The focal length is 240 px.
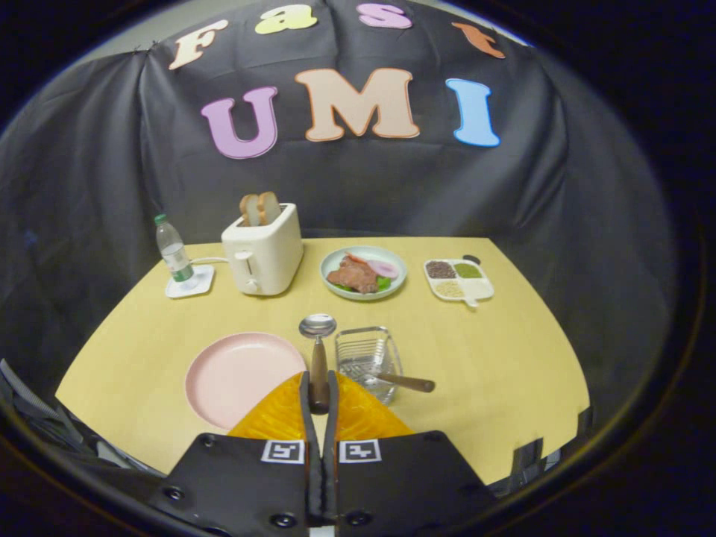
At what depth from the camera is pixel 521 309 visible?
1.574 ft

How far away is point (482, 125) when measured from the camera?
593mm

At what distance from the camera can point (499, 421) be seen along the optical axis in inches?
10.20

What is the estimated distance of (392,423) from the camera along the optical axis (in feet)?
0.278

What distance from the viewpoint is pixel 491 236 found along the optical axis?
81.4cm

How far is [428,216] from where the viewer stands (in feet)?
2.648

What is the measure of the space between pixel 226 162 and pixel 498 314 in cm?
97.4

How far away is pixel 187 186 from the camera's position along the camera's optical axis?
28.92 inches

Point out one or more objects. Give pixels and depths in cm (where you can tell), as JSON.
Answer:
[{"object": "pink plate", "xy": [234, 377], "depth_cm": 33.4}, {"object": "fork", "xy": [400, 381], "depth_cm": 23.0}, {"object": "white toaster", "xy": [262, 252], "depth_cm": 45.9}, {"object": "water bottle", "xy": [173, 252]}, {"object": "yellow table", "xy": [495, 358], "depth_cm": 37.4}, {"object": "spoon", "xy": [317, 328]}]

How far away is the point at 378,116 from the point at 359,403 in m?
0.801

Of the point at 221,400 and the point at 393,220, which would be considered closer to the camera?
the point at 221,400

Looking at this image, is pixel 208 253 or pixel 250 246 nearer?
pixel 250 246

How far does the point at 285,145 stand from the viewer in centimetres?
67.9

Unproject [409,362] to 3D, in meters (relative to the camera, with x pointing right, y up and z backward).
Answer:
(0.093, -0.180, -0.383)

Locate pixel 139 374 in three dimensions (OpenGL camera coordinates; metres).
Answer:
(-0.418, -0.240, -0.286)

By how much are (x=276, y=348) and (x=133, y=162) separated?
102.1cm

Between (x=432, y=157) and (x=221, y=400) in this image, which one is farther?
(x=432, y=157)

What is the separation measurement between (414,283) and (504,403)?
37.3 centimetres
